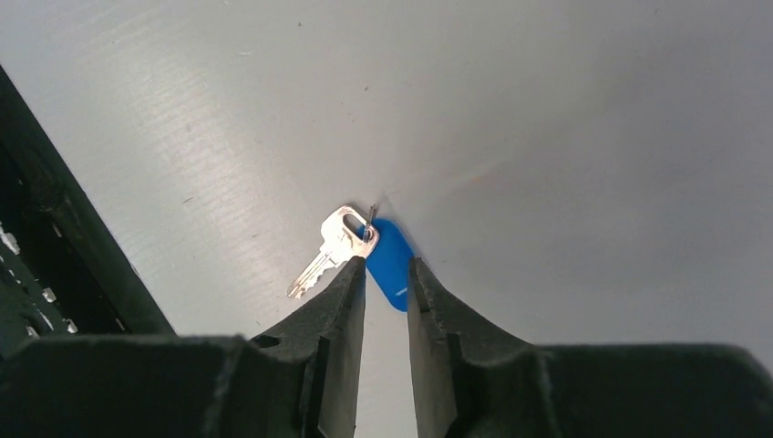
What's the approach-axis offset to the tiny blue-headed key from the fingertips? 1.8 centimeters
To get my fingers lined up with the tiny blue-headed key, which way and how far do I move sideways? Right by 0.1 centimeters
